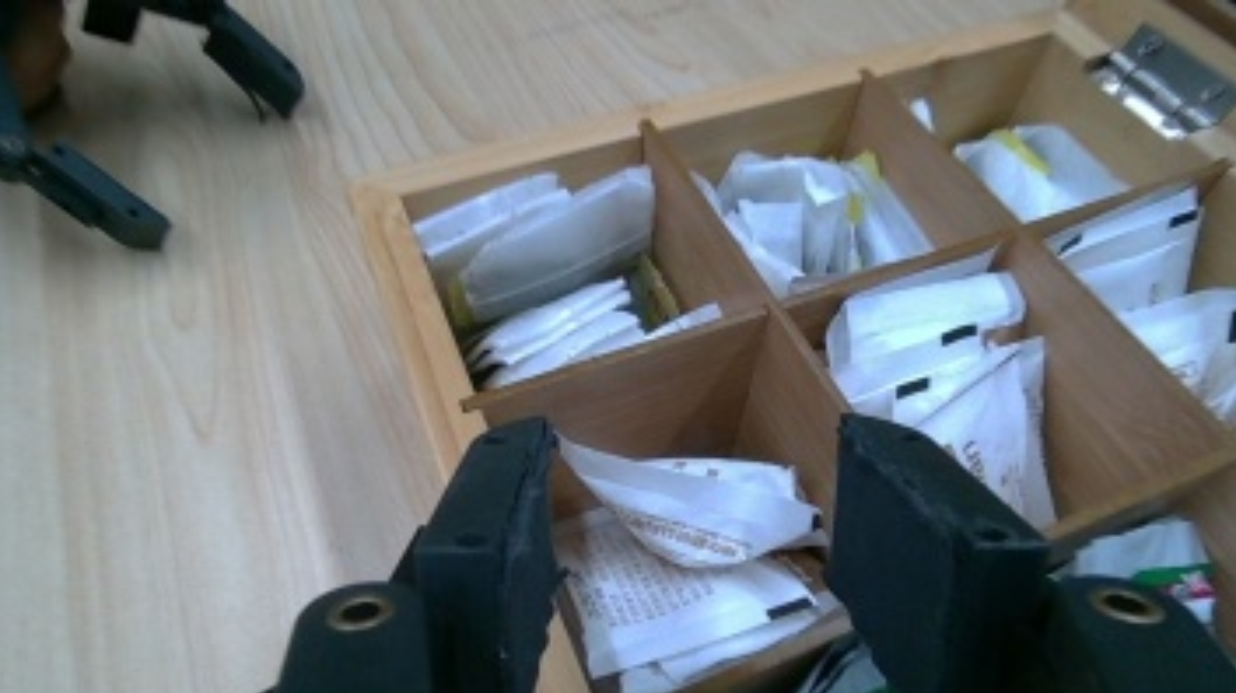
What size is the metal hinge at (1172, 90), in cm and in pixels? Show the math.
True size: about 3.5 cm
Opposite edges: (1117, 53), (1215, 120)
Size in the image = sqrt((1215 - 1117)^2 + (120 - 53)^2) = 119 px
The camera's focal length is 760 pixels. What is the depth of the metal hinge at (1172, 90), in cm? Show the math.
Distance = focal length * true size / size in the image = 760 * 3.5 / 119 = 22.4 cm
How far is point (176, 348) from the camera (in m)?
0.256
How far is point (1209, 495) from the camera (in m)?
0.157
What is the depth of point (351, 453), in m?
0.235
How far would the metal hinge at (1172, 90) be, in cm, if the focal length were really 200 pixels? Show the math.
Distance = focal length * true size / size in the image = 200 * 3.5 / 119 = 5.9 cm
